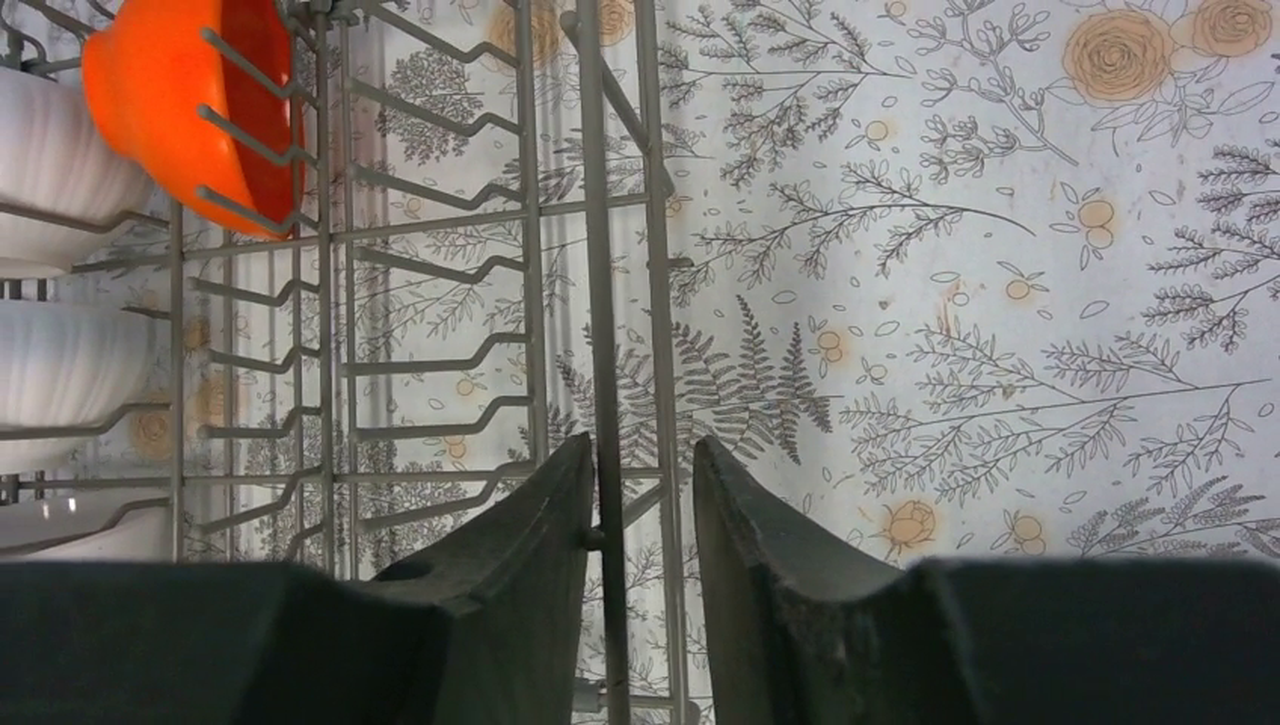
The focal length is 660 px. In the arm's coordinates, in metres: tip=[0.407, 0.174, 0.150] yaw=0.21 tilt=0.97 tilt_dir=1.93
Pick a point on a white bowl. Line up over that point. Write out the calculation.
White bowl: pixel (64, 174)
Spot straight below the gripper: (717, 435)
Offset right in the picture ~ -0.224 m
Offset up in the picture ~ 0.098 m
Picture right, in the arm's axes = (cos(yaw), sin(yaw)) = (cos(0.21), sin(0.21)) = (0.978, 0.208)
Picture up, in the arm's axes = (-sin(yaw), cos(yaw)) = (-0.208, 0.978)
Move = offset right * picture right + offset up * picture up = -0.224 * (0.978, 0.208) + 0.098 * (-0.208, 0.978) = (-0.239, 0.049) m
Goal = tip + move = (0.407, 0.174) + (-0.239, 0.049) = (0.168, 0.223) m
Length of the move = sqrt((-0.239)**2 + 0.049**2) = 0.244 m
Lined up before the move (within 0.02 m)? 0.244 >= 0.02, so no
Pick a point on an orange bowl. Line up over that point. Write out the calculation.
Orange bowl: pixel (157, 74)
Spot straight below the gripper: (717, 435)
Offset right in the picture ~ -0.180 m
Offset up in the picture ~ 0.129 m
Picture right, in the arm's axes = (cos(yaw), sin(yaw)) = (cos(0.21), sin(0.21)) = (0.978, 0.208)
Picture up, in the arm's axes = (-sin(yaw), cos(yaw)) = (-0.208, 0.978)
Move = offset right * picture right + offset up * picture up = -0.180 * (0.978, 0.208) + 0.129 * (-0.208, 0.978) = (-0.203, 0.089) m
Goal = tip + move = (0.407, 0.174) + (-0.203, 0.089) = (0.204, 0.263) m
Length of the move = sqrt((-0.203)**2 + 0.089**2) = 0.222 m
Lined up before the move (within 0.02 m)? 0.222 >= 0.02, so no
